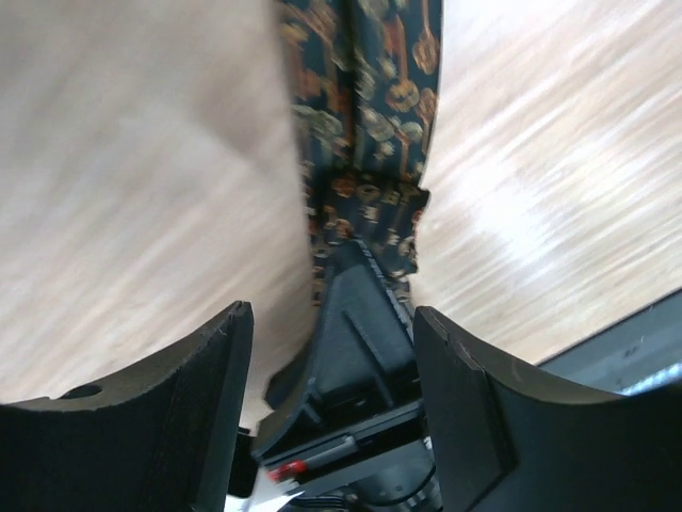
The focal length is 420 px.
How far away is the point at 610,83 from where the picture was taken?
179mm

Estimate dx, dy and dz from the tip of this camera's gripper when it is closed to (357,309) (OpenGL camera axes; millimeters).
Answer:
(10, -5, -39)

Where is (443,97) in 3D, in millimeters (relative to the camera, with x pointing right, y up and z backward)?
(42, 66, -171)

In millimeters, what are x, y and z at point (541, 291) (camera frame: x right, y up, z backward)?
(130, -22, -271)

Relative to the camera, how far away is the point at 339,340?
0.195m

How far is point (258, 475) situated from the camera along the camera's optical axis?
22.8 cm

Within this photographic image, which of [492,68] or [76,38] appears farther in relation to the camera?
[492,68]

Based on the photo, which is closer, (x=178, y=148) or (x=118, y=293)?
(x=178, y=148)

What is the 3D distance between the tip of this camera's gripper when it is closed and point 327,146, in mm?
67

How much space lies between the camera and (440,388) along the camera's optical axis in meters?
0.102

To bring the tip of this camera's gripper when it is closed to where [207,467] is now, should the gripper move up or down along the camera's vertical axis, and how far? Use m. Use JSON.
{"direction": "down", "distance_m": 0.027}

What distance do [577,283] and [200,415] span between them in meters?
0.261

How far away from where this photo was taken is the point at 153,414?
6.4 centimetres

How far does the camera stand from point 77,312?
216 mm

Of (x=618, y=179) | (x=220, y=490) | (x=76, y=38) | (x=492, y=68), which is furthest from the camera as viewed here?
(x=618, y=179)

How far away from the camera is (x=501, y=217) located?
0.221 meters

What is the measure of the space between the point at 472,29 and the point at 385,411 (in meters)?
0.164

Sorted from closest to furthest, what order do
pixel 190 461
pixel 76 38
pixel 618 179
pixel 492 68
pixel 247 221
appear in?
pixel 190 461 < pixel 76 38 < pixel 492 68 < pixel 247 221 < pixel 618 179

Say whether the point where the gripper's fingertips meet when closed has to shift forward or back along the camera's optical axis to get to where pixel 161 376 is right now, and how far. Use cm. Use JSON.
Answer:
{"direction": "back", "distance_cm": 6.9}

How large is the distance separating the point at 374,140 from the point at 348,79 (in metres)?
0.025

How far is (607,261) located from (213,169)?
0.241 metres

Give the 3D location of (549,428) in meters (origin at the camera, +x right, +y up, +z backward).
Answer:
(0.026, -0.021, -0.051)

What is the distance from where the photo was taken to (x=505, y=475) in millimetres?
66

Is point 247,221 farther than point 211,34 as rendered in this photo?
Yes

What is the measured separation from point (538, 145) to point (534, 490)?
17.1 centimetres

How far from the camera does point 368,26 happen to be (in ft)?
0.453

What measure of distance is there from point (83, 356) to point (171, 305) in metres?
0.068
